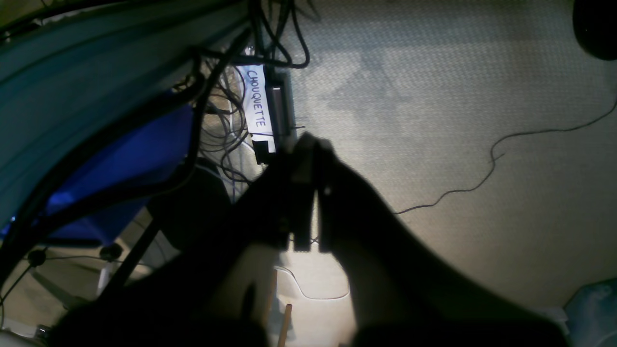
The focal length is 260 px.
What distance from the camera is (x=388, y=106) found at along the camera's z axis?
0.670 m

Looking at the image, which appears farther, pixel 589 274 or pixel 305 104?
pixel 589 274

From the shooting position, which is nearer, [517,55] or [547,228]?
[517,55]

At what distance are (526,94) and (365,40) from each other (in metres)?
0.415

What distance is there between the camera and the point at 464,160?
743 millimetres

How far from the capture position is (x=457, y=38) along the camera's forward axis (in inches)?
22.72

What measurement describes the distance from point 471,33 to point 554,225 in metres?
0.718

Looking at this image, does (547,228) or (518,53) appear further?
(547,228)

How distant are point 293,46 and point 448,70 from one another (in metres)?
0.364

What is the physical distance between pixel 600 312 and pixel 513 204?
2.153ft

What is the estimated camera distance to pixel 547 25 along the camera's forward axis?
21.72 inches

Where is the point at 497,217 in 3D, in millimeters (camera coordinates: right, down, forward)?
(610, 142, 852)

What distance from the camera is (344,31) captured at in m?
0.582

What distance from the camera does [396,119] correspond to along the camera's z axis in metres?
0.687

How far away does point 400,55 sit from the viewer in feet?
1.980

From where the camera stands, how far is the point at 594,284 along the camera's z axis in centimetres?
101.7

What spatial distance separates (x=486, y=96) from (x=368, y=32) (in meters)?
0.333

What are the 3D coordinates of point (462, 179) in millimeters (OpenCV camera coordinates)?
(454, 15, 776)

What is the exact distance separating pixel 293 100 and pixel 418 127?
1.098ft

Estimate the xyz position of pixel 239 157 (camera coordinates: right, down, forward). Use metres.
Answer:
(-0.201, -0.048, 0.764)

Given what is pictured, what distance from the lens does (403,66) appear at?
2.020 feet
